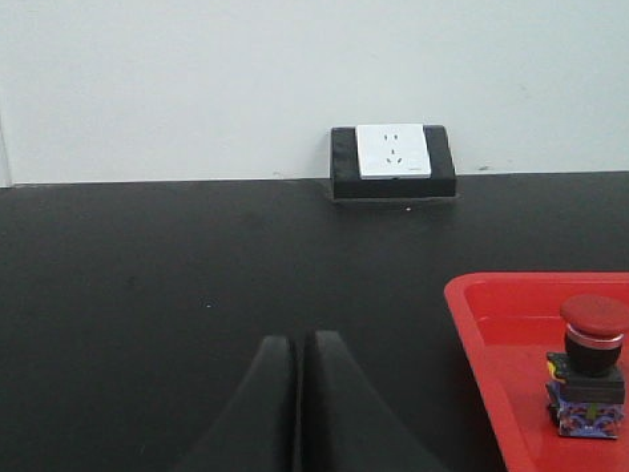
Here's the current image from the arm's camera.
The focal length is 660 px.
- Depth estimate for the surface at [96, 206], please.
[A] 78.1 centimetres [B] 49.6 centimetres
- A
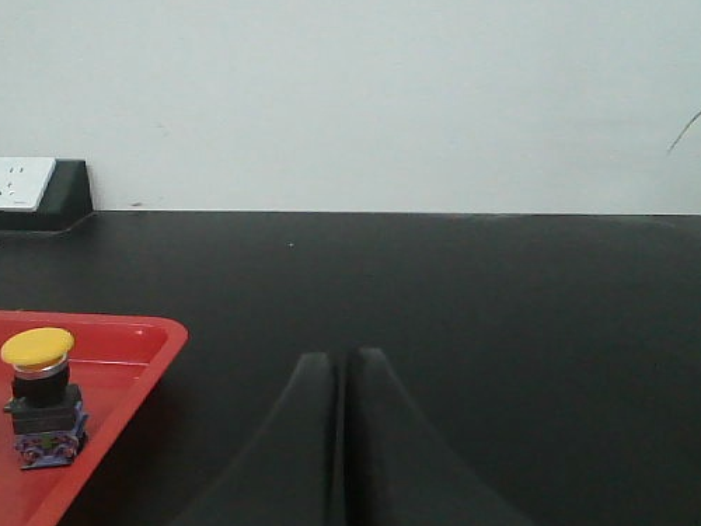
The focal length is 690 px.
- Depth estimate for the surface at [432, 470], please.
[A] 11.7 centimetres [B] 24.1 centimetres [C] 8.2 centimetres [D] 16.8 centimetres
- C
